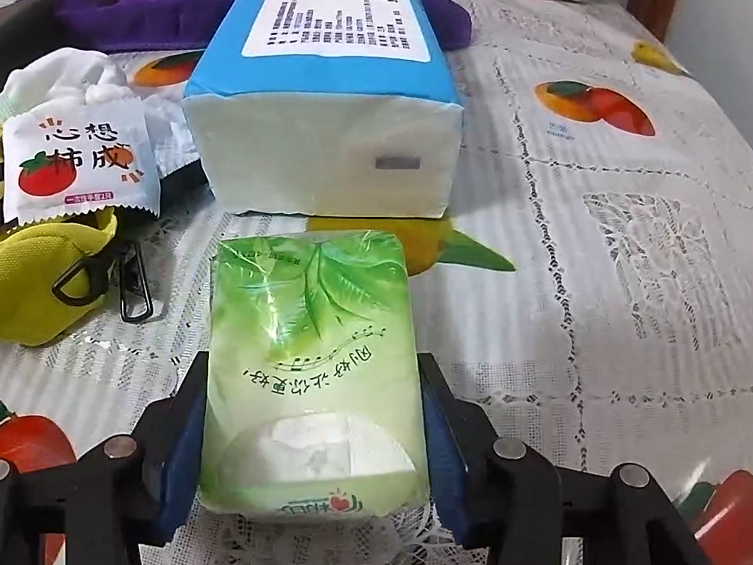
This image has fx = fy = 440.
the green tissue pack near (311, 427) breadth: 5.0cm
